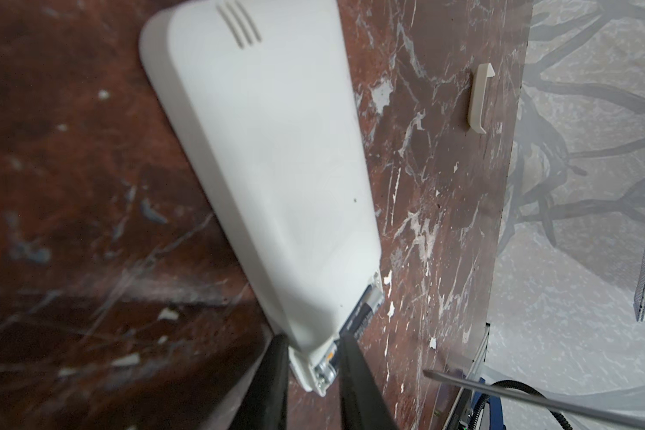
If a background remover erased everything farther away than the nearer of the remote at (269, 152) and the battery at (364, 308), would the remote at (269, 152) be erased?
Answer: no
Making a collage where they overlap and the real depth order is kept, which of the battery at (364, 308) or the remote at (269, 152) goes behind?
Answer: the battery
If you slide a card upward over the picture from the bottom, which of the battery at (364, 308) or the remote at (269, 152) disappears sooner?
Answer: the battery
